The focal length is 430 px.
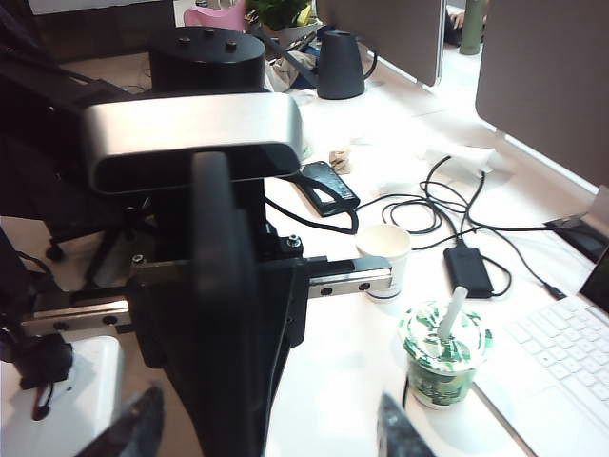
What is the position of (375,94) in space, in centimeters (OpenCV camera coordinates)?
(19.8, -40.1, 131.2)

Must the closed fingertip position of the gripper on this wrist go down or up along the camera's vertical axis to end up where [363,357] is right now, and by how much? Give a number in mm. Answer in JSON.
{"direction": "down", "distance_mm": 127}

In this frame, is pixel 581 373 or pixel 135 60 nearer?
pixel 581 373

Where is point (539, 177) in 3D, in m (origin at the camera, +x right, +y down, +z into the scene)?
(0.451, -0.098, 0.857)

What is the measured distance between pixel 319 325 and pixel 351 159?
1.613ft

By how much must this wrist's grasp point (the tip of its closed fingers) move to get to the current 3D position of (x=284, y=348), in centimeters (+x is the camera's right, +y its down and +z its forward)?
(-0.3, 2.0, 10.8)

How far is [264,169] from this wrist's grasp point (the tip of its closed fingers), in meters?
0.08

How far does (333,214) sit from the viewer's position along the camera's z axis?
2.657ft

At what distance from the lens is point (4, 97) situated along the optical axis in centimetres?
30.4

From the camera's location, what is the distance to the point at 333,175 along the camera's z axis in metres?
0.89

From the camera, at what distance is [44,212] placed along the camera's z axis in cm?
145.0

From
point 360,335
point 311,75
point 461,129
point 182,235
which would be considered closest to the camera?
point 182,235

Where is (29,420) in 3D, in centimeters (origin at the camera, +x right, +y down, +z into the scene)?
(-33.3, 23.0, 51.3)

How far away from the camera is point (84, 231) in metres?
1.60

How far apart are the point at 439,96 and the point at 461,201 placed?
55.9 cm

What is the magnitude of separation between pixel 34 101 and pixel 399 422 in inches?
12.65

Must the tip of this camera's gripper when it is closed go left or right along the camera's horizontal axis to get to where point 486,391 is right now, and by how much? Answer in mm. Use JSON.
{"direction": "right", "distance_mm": 206}

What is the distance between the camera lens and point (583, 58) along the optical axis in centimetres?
72.6

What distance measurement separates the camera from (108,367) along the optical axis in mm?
572

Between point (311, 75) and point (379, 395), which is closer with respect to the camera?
point (379, 395)

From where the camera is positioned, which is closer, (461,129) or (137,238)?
(461,129)

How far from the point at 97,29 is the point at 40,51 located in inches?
134.33

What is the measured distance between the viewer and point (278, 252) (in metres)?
0.20

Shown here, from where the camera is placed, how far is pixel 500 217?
0.76 m

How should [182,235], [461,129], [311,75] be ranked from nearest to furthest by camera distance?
1. [182,235]
2. [461,129]
3. [311,75]

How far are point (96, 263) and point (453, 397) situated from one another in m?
1.74

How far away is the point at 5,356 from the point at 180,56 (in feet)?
1.57
